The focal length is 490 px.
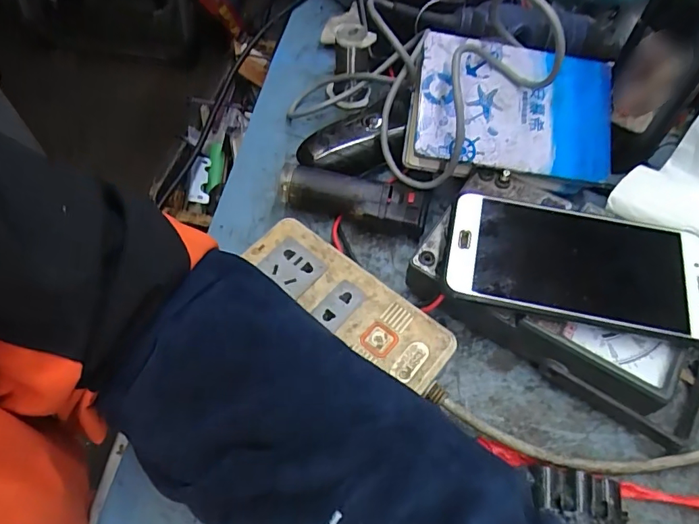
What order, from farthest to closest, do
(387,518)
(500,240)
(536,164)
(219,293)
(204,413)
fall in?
(536,164) > (500,240) > (219,293) > (204,413) > (387,518)

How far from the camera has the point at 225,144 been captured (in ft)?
1.705

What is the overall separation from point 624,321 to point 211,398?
0.225 metres

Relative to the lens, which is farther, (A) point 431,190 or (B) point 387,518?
(A) point 431,190

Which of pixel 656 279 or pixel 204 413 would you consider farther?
pixel 656 279

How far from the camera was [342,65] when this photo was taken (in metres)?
0.424

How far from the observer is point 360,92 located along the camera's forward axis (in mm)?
436

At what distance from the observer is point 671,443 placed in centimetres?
28.2

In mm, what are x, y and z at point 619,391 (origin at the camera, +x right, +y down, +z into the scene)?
(156, 75, 283)

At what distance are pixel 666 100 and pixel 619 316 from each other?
0.172 meters

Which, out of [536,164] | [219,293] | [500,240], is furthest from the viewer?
[536,164]

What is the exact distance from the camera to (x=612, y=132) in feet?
1.213

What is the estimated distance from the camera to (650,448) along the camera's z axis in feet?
0.970

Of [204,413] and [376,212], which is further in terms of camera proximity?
[376,212]

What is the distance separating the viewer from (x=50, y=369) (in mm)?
195

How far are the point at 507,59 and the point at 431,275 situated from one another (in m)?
0.174

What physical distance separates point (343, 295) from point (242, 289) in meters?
0.085

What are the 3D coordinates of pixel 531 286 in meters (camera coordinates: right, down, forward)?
(0.108, 0.015, 0.290)

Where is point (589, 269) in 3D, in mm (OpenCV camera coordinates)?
(144, 5, 293)

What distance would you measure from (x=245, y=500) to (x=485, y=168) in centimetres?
26.3

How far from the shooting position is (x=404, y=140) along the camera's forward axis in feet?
1.247

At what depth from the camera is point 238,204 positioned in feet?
1.298

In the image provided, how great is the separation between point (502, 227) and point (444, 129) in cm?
8.3
